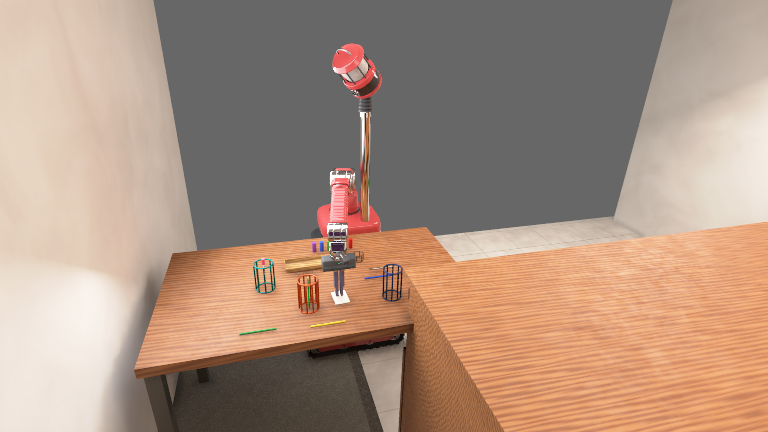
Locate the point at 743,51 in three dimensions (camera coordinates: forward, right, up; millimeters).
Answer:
(3115, 2624, 1201)

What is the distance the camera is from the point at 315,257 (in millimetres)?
2010

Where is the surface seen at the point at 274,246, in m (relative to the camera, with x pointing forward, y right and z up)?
(2.134, -0.548, -0.153)

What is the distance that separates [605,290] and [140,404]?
1.83m

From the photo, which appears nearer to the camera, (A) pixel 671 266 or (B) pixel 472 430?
(B) pixel 472 430

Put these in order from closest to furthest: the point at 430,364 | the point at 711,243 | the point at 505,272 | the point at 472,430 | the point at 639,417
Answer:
the point at 639,417 → the point at 472,430 → the point at 430,364 → the point at 505,272 → the point at 711,243

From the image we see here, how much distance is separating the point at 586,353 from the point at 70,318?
1.46 meters

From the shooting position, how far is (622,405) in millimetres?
1047

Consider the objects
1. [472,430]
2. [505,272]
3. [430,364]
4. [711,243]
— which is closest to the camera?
[472,430]

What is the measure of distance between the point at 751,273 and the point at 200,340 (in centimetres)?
207.2

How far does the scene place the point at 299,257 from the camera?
6.696 feet

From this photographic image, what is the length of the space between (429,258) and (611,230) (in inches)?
116.95

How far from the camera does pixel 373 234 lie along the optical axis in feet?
7.49

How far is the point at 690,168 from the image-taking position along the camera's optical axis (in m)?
3.58

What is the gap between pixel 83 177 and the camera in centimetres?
136.6

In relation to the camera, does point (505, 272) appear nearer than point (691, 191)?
Yes

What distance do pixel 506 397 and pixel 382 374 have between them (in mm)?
1460

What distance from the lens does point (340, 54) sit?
1873 mm

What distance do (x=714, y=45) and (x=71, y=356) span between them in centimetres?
437.9

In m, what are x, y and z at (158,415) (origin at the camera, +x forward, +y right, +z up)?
(1.479, -0.781, -0.691)

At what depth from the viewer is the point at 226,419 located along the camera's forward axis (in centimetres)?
210.8

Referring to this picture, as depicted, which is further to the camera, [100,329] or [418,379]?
[418,379]

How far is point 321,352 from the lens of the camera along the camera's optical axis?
254.9 centimetres
